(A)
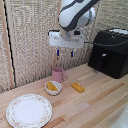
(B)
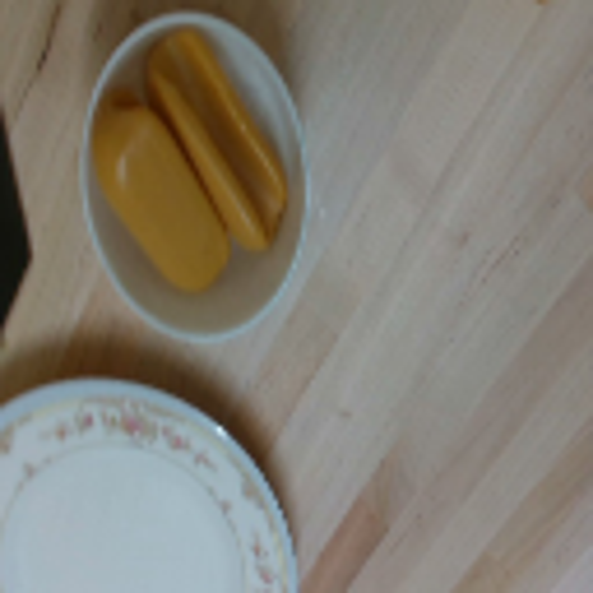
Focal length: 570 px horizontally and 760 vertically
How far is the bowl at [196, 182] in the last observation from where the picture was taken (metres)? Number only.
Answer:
0.301
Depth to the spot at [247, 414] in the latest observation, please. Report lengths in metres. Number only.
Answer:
0.381
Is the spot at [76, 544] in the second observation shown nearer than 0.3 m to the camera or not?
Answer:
Nope.
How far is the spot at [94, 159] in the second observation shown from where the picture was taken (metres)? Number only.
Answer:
0.289
